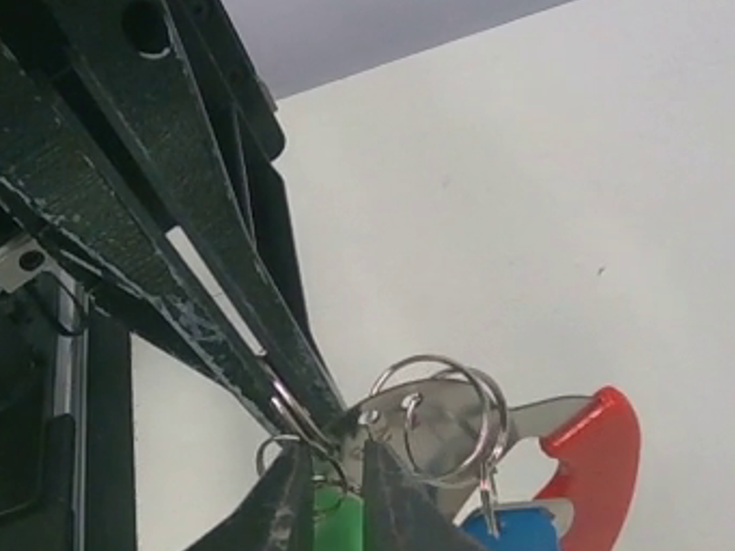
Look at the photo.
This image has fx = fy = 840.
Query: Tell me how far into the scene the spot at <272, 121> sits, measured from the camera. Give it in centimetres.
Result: 19.9 cm
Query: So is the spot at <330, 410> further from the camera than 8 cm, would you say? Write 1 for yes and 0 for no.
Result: 1
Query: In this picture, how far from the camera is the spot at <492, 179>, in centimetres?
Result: 54.5 cm
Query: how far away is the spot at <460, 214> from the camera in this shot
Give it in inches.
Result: 20.8 in
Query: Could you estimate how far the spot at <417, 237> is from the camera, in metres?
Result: 0.521 m
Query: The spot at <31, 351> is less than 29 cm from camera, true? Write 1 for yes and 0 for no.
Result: 0
